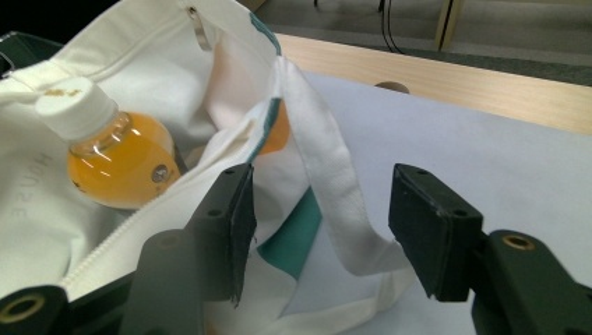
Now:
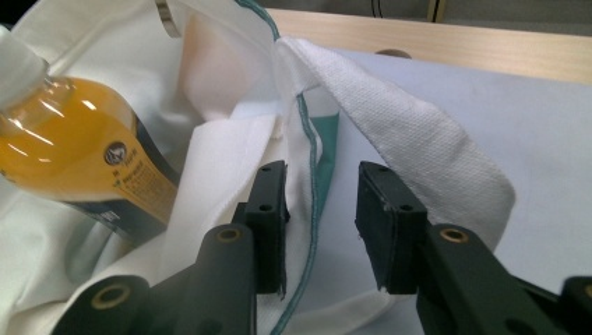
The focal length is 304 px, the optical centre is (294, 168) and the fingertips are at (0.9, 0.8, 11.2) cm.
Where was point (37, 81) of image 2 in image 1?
[110, 119]
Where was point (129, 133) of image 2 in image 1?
[169, 156]
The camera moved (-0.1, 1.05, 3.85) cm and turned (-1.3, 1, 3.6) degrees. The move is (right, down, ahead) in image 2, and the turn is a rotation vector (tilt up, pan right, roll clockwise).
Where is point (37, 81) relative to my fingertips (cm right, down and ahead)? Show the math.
In image 1: (110, 119)
Lens distortion: small
Without the rotation = (110, 119) rotated by (1.3, -1, -3.6) degrees = (99, 123)
Parallax in x = 99 - 37 = 62 px
Pixels from centre = 99 - 294 = -195 px
Depth = (focal length · move right - pixels from centre · move ahead) / parallax = (304 · (-0.1) - (-195) · 3.85) / 62 = (-30.4 - (-750.75)) / 62 = 720.35 / 62 = 11.6 cm
Right of the camera = (x - centre x) · depth / focal length = (37 - 294) · 11.6 / 304 = -9.8 cm
Down from the camera = (y - centre y) · depth / focal length = (81 - 168) · 11.6 / 304 = -3.3 cm
Offset = (right, down, depth) - fingertips = (-9.8, -3.3, 11.6) - (0.9, 0.8, 11.2) = (-10.7, -4.1, 0.4) cm
Between the fingers? no
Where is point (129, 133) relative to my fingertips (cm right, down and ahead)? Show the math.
In image 1: (169, 156)
Lens distortion: small
Without the rotation = (169, 156) rotated by (1.3, -1, -3.6) degrees = (162, 157)
Parallax in x = 162 - 129 = 33 px
Pixels from centre = 162 - 294 = -132 px
Depth = (focal length · move right - pixels from centre · move ahead) / parallax = (304 · (-0.1) - (-132) · 3.85) / 33 = (-30.4 - (-508.2)) / 33 = 477.8 / 33 = 14.5 cm
Right of the camera = (x - centre x) · depth / focal length = (129 - 294) · 14.5 / 304 = -7.9 cm
Down from the camera = (y - centre y) · depth / focal length = (133 - 168) · 14.5 / 304 = -1.7 cm
Offset = (right, down, depth) - fingertips = (-7.9, -1.7, 14.5) - (0.9, 0.8, 11.2) = (-8.8, -2.5, 3.3) cm
Between the fingers? no
